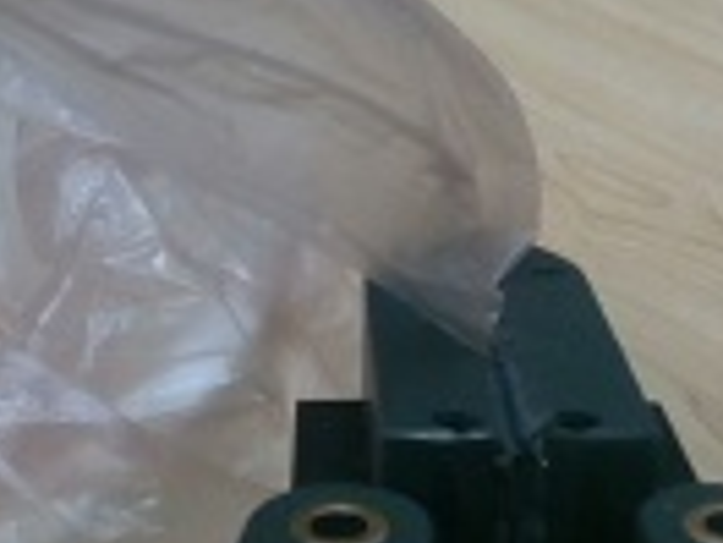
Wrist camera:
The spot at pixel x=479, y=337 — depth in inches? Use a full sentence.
From where the picture was taken, the spot at pixel x=479, y=337 is about 3.8 in away.

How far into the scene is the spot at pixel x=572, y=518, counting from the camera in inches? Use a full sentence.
The camera's distance to the spot at pixel x=572, y=518 comes out to 3.1 in.

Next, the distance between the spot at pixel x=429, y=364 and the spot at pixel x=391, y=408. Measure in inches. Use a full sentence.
Between the spot at pixel x=429, y=364 and the spot at pixel x=391, y=408, the distance is 0.3 in.

